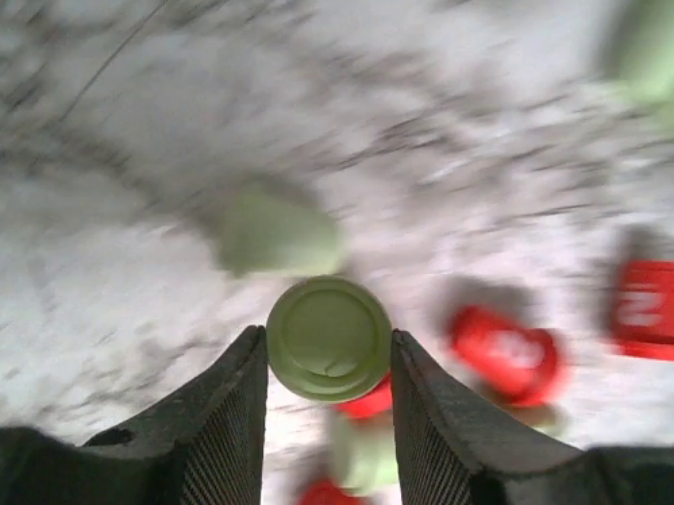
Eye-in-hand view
Taking depth into account, the surface at (411, 10) and the single green capsule located at (328, 339) are 5.5 inches apart.
The range from the camera to the surface at (238, 443) is 3.4 inches.
As the crow flies, the surface at (474, 373) to the surface at (197, 239) is 5.3 inches.
The camera is separated from the single green capsule located at (328, 339) by 5.6 inches.
The range from the camera to the surface at (418, 87) is 8.5 inches.
The camera is separated from the surface at (411, 10) by 8.3 inches.
The surface at (235, 168) is at a depth of 8.2 inches.
